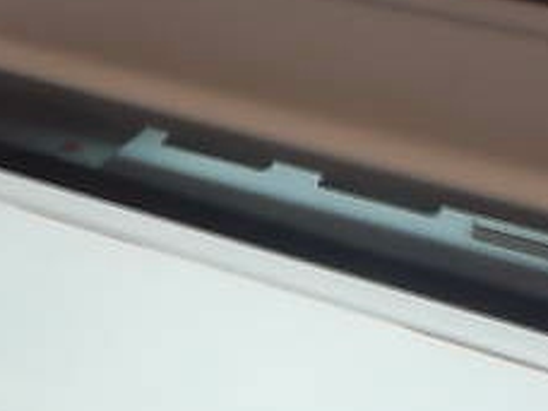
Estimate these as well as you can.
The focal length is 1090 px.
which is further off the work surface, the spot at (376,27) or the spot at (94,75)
the spot at (376,27)
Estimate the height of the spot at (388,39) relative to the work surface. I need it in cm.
3.7 cm
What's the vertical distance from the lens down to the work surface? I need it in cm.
19.8 cm
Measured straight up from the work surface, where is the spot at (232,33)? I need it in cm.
2.6 cm
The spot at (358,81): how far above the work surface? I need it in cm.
1.9 cm
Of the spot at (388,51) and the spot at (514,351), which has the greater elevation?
the spot at (388,51)
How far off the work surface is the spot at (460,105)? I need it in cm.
2.0 cm
